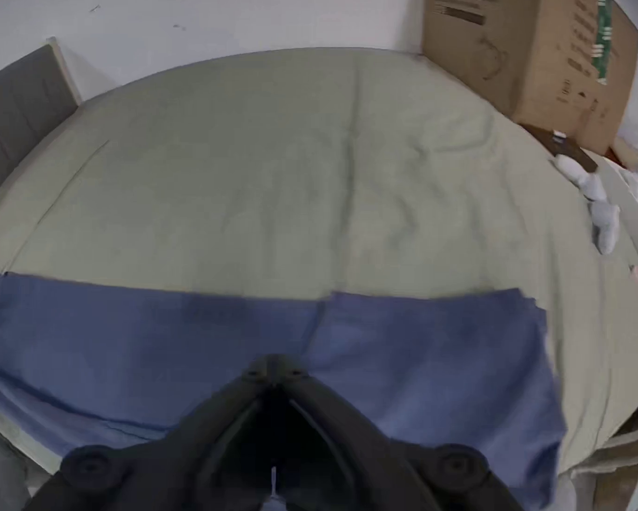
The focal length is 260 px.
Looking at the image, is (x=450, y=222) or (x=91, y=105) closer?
(x=450, y=222)

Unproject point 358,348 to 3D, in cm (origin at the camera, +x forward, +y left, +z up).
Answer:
(18.0, -2.9, -6.5)

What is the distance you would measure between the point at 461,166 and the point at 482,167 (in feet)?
0.130

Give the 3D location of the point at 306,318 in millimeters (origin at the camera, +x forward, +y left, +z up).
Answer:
(197, 8, -48)

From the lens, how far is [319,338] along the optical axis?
0.186 meters

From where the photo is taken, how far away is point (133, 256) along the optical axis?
0.228m

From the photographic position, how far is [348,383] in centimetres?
16.3

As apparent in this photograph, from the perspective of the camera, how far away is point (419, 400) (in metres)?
0.154

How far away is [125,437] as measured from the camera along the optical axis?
11.9cm

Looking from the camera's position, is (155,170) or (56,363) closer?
(56,363)

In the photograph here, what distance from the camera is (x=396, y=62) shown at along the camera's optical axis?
25.89 inches

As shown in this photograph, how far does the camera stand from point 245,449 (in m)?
0.064

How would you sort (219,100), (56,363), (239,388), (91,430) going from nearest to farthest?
(239,388) < (91,430) < (56,363) < (219,100)

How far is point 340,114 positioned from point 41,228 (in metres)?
0.531

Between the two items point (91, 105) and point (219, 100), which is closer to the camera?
point (219, 100)

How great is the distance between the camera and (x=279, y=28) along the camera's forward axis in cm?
71.9

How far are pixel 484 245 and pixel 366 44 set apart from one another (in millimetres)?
952

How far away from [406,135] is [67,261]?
19.62 inches

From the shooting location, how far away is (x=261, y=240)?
0.799 feet

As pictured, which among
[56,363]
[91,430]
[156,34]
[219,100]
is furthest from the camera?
[156,34]

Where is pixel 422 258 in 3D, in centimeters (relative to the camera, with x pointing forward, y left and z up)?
(23.6, -9.6, -0.3)

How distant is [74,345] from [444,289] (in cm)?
33.2

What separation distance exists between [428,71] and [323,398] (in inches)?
33.87
